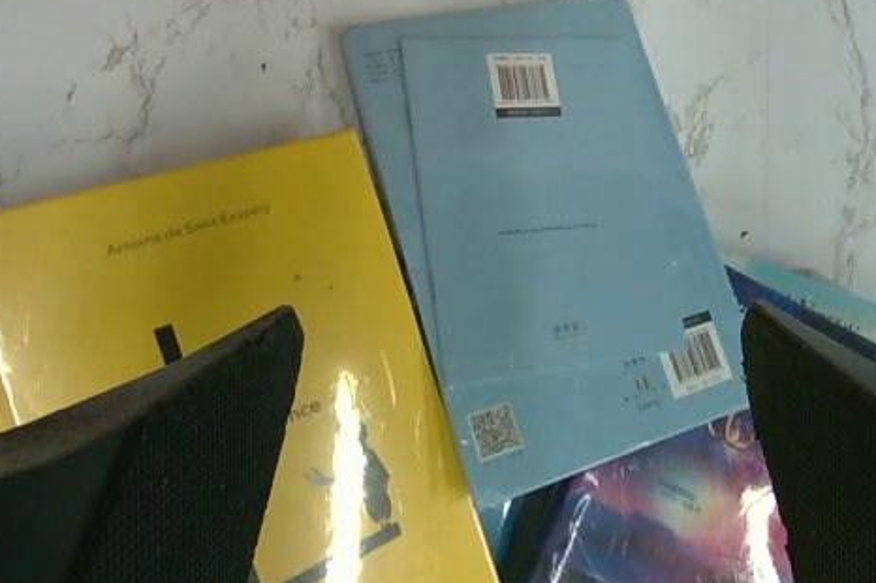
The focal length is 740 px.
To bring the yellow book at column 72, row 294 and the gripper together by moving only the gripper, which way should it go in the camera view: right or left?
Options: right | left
left
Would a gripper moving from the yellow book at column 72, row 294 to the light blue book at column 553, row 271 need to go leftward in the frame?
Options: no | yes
no
